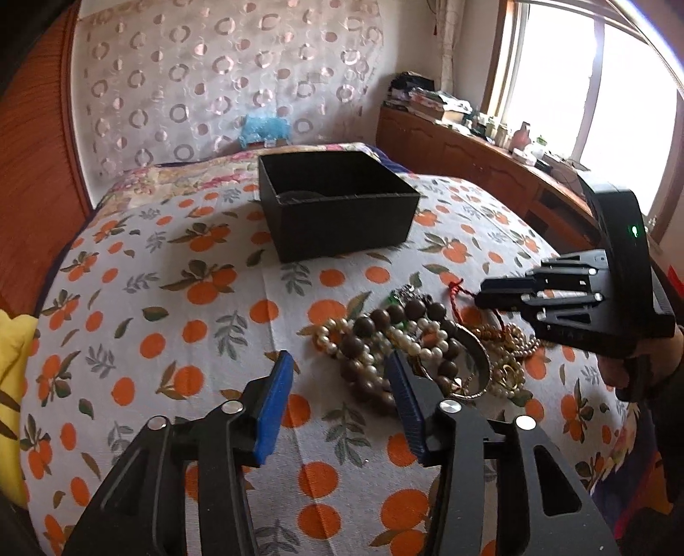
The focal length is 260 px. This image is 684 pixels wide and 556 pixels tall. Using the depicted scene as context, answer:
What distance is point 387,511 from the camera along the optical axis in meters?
0.10

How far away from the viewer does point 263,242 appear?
0.23m

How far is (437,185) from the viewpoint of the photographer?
15.51 inches

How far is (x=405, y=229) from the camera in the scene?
0.24 metres

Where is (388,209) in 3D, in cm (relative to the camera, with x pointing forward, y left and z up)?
(21.5, -4.0, 7.0)

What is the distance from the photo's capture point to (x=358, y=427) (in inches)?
5.20

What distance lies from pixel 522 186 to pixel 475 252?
1.20 m

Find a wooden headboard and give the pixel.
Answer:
(39,170)

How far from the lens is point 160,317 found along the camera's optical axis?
0.16 meters

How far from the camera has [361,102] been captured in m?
1.74

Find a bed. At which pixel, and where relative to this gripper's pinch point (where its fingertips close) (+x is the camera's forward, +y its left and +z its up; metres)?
[170, 299], offset (0.044, 0.133, 0.028)

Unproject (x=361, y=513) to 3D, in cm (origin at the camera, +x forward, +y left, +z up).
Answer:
(9.8, -1.0, -11.3)

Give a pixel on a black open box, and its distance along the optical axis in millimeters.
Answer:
[337,200], 190 millimeters

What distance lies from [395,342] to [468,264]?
5.98 inches

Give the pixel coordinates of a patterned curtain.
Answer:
(213, 78)

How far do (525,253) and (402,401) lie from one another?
321mm

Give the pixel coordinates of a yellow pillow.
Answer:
(13,376)

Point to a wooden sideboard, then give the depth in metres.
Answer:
(470, 153), 1.266 metres

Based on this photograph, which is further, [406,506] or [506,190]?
[506,190]

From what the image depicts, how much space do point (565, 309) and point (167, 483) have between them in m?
0.23

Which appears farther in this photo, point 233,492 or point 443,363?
point 443,363

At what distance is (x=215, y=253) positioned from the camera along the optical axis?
216 mm
